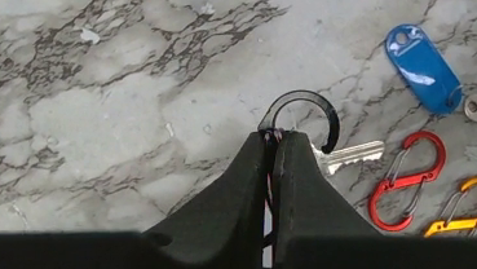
[request] With the gripper opened to 0.4 inches, will the blue plastic-tagged key at pixel [413, 52] fit between the fingers? True or false?
[reply] false
[request] In the real world, how long is the blue plastic-tagged key at pixel [413, 52] in inches? Number only.
[reply] 2.0
[request] Find the distance between the blue plastic-tagged key at pixel [413, 52] and the bare silver key at pixel [369, 151]. I need it in inches. Number only.
[reply] 2.1
